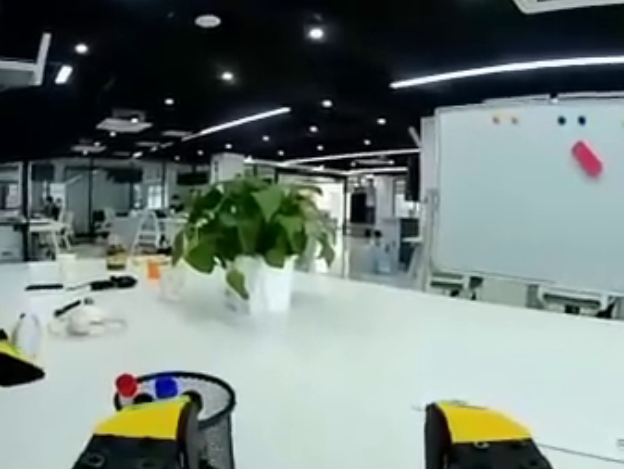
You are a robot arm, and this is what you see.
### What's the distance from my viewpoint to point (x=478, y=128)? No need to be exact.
125 centimetres.

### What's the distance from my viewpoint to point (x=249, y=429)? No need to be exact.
38 centimetres.

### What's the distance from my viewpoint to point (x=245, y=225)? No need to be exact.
75 centimetres.

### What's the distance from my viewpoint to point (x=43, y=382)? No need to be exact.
40 centimetres.

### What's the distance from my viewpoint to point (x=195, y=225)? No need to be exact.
83 centimetres.

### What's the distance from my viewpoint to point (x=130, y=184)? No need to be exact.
500 centimetres.

